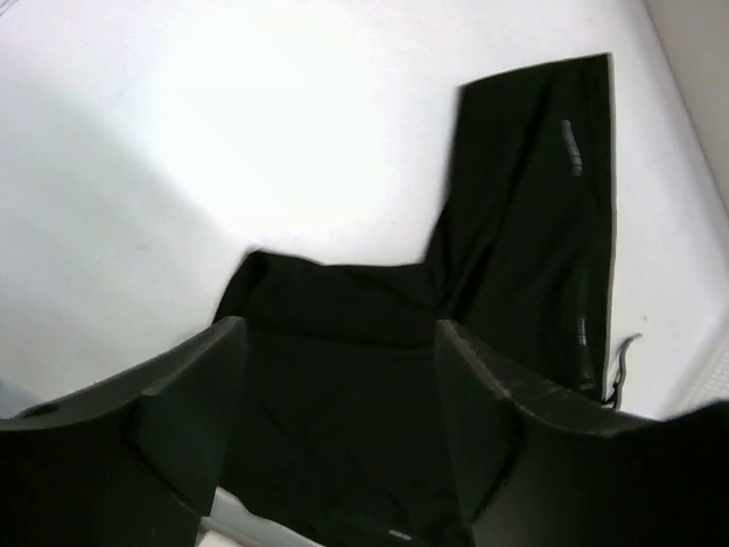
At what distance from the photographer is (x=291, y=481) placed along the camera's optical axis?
434 mm

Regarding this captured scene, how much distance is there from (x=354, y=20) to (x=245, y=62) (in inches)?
3.94

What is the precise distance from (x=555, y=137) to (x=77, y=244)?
1.513ft

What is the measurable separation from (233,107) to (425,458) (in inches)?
15.69

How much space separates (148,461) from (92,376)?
1.021 ft

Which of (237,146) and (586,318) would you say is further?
(586,318)

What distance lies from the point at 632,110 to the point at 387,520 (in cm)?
55.1

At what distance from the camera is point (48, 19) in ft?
0.943

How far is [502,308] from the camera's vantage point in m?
0.505

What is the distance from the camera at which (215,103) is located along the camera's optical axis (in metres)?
0.341

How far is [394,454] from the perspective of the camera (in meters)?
0.479

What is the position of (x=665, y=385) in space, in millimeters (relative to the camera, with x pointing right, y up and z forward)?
(464, -173, 707)

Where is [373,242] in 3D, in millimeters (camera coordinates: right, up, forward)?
(9, 29, 426)

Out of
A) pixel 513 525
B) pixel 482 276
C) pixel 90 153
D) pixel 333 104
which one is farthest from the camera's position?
pixel 482 276

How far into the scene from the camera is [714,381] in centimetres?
73.5

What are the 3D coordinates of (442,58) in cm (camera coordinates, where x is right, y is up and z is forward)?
(7.2, 19.7, 42.0)

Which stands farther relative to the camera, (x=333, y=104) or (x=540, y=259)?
(x=540, y=259)

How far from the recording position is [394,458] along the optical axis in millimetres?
480

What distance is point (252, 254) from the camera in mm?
376

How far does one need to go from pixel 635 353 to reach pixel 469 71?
473 mm

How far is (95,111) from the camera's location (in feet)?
1.011

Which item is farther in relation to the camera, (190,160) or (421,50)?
(421,50)

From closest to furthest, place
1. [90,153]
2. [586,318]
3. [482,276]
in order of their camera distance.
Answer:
[90,153]
[482,276]
[586,318]
